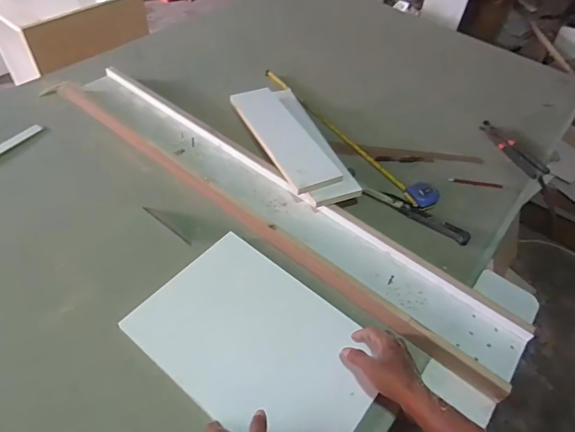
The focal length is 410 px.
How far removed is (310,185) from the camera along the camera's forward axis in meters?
0.868

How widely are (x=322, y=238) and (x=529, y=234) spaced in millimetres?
1660

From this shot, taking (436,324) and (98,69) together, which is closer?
(436,324)

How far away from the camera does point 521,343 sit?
2.371 ft

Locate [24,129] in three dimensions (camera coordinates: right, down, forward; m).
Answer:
(-0.661, -0.217, 1.031)

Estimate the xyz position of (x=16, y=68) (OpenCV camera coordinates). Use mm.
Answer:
(-1335, -728, 2026)

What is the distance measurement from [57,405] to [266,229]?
0.451 meters

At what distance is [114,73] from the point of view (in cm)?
118.4

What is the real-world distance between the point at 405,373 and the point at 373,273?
0.817 ft

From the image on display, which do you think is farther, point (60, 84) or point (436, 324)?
point (60, 84)

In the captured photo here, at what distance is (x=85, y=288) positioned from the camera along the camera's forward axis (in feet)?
2.223

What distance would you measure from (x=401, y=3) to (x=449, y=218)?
1.898 meters

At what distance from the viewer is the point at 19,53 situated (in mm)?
1970

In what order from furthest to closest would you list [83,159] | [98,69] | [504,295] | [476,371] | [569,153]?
[569,153], [98,69], [83,159], [504,295], [476,371]

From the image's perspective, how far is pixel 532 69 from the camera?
1492 millimetres

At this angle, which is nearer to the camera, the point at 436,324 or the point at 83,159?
the point at 436,324

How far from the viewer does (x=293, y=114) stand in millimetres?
1057

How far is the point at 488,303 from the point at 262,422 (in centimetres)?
47.6

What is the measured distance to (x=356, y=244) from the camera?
0.850 meters

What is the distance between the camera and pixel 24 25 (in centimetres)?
165.1

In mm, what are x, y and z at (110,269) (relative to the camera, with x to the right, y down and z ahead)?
(-309, 94, 716)

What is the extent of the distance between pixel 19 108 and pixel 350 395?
41.99 inches

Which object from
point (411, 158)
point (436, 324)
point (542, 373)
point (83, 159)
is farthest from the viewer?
point (542, 373)
